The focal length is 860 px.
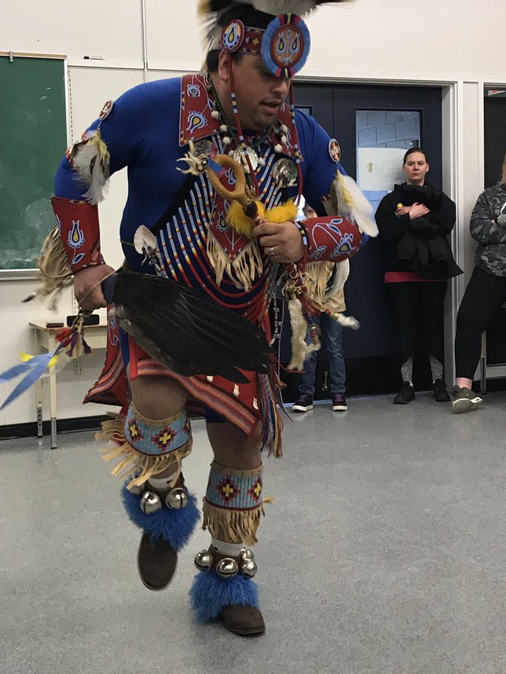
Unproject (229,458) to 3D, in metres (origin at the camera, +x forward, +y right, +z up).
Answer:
(2.26, -0.06, -0.31)

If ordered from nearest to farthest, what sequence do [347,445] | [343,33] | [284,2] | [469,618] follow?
[284,2] < [469,618] < [347,445] < [343,33]

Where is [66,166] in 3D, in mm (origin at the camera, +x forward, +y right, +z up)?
(2039, -447, 407)

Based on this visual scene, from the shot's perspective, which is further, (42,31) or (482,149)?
(482,149)

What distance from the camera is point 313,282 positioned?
7.29 feet

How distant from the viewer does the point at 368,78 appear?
5.49 metres

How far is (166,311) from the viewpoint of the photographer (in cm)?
199

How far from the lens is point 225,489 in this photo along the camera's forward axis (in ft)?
7.44

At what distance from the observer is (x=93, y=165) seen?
2.02 meters

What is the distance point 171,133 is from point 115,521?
68.1 inches

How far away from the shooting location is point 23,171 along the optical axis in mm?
4729

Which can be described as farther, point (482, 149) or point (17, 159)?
point (482, 149)

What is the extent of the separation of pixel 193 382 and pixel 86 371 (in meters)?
3.03

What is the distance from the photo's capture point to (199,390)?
6.86 feet

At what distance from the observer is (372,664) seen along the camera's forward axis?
82.6 inches

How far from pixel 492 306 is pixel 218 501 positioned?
370 cm

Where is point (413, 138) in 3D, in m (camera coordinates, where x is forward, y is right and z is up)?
(5.86, 1.11, 1.36)

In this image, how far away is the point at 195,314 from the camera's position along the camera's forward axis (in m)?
2.01

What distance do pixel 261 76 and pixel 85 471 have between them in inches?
100

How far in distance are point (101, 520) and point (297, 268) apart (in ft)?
5.18

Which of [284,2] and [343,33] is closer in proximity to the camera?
[284,2]

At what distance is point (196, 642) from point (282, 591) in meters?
0.39

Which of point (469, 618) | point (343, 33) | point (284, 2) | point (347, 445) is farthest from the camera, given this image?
point (343, 33)
